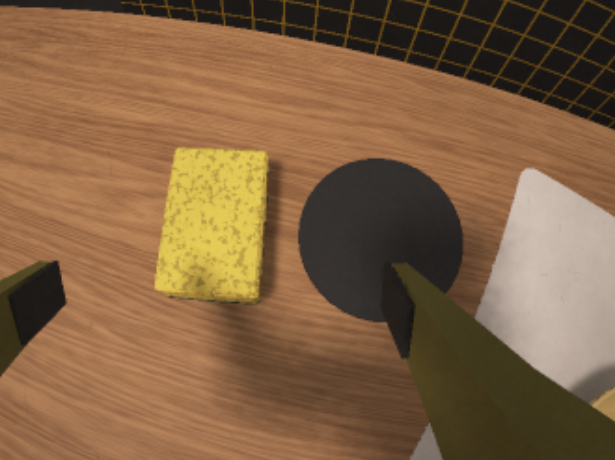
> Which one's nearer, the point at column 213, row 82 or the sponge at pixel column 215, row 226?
sponge at pixel column 215, row 226
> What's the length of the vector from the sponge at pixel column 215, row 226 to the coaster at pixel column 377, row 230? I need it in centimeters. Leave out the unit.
9.7
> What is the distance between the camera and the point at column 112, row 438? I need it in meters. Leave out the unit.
0.213
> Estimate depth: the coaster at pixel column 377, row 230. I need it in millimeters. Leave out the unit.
258
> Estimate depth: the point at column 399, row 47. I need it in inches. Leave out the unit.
22.5
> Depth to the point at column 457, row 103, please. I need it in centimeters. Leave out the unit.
29.6
